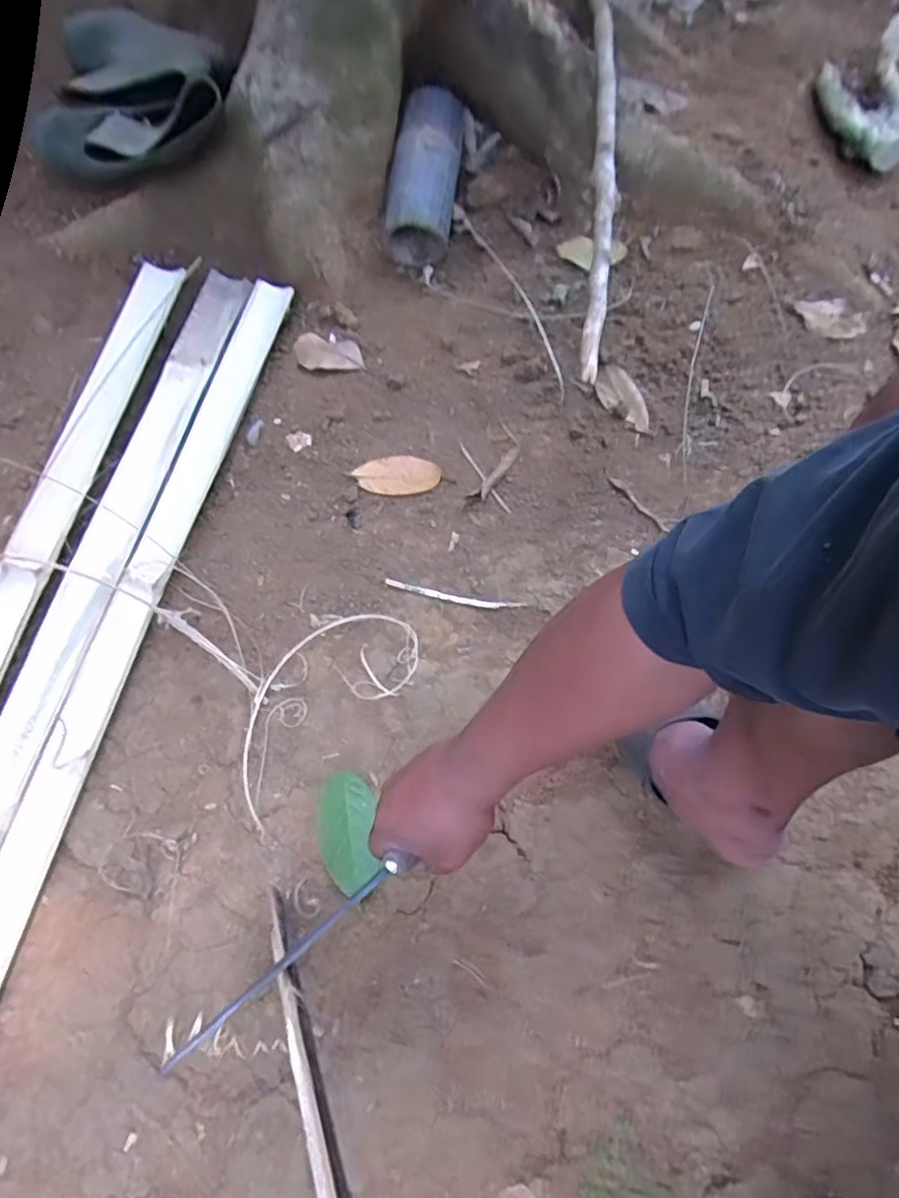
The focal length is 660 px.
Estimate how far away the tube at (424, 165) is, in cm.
93.5
